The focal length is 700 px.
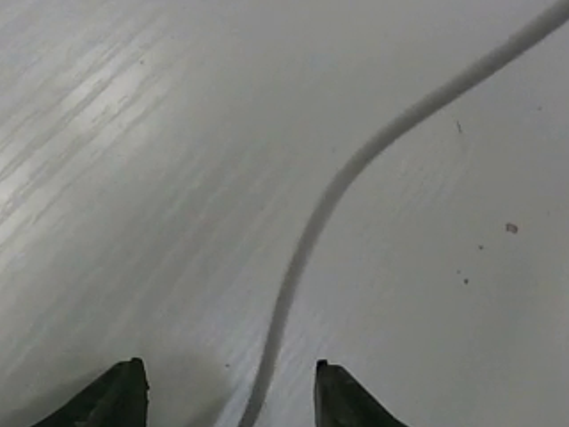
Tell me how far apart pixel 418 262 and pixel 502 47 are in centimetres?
8.2

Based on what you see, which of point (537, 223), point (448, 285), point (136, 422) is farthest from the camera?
point (537, 223)

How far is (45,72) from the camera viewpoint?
0.150 meters

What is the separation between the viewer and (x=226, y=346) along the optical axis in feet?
0.531

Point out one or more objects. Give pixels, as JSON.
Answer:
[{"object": "cable", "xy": [297, 269]}]

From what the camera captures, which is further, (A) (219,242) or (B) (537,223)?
(B) (537,223)

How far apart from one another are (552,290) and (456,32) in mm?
88

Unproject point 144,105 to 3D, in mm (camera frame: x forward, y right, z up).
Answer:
(161, -32, 24)

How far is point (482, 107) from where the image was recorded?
22.5 cm

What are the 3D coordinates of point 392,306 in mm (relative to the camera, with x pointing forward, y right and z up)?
(191, 29, -26)

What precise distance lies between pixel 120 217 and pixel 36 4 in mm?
48

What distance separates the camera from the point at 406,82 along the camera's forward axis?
208 mm

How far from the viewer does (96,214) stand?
0.493ft

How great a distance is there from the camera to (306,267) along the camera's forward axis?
7.00 inches

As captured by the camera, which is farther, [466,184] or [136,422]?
[466,184]

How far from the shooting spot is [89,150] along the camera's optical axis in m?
0.152

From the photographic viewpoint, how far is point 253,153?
17.5cm

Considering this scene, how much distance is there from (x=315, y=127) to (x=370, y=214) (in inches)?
1.10
